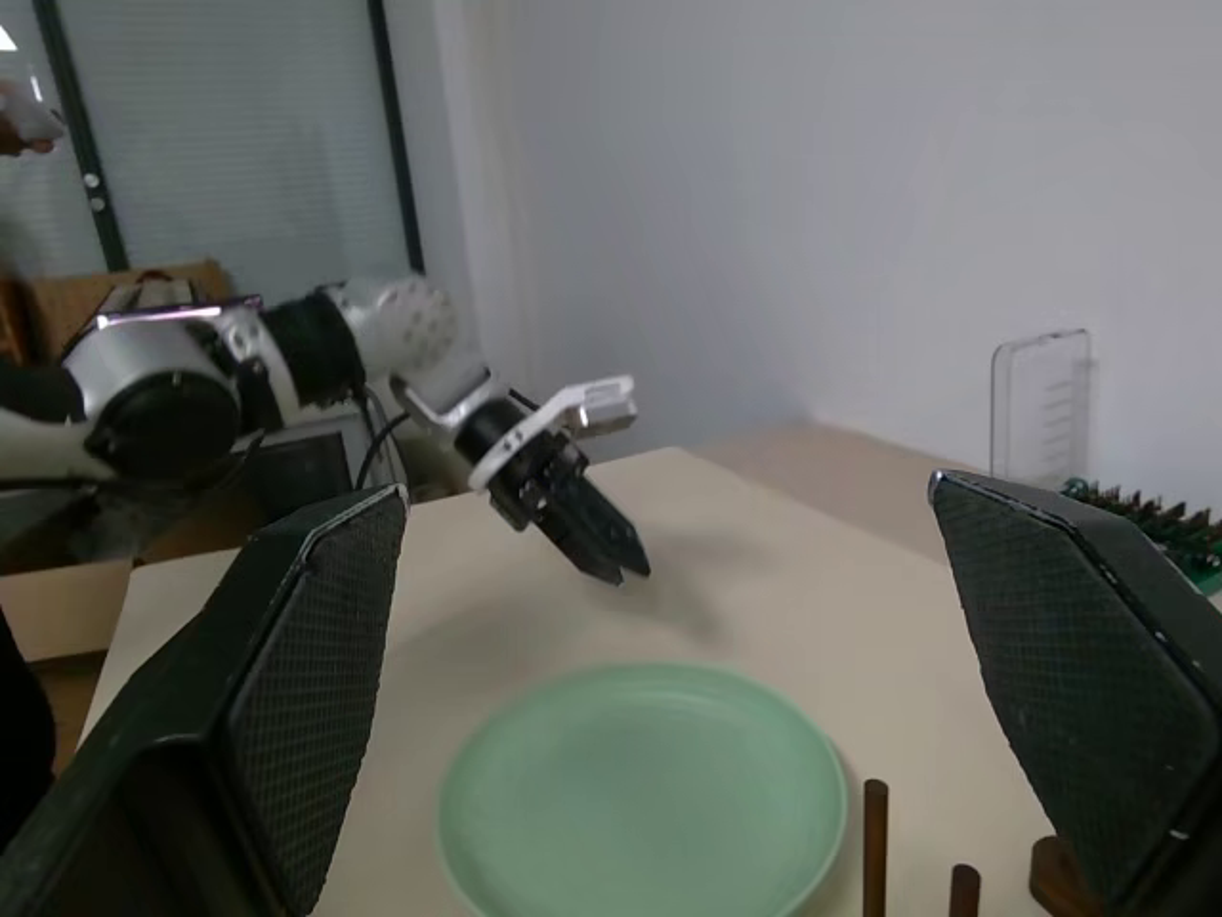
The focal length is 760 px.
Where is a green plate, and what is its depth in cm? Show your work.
Location: (640, 791)
Endpoints: (442, 789), (846, 789)
Size in the image = 846 - 442 = 404 px
Physical size: about 19.1 cm
Depth = focal length * physical size / size in the image = 760 * 19.1 / 404 = 35.9 cm
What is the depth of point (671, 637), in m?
0.506
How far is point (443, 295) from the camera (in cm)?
46.6
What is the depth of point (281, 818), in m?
0.064
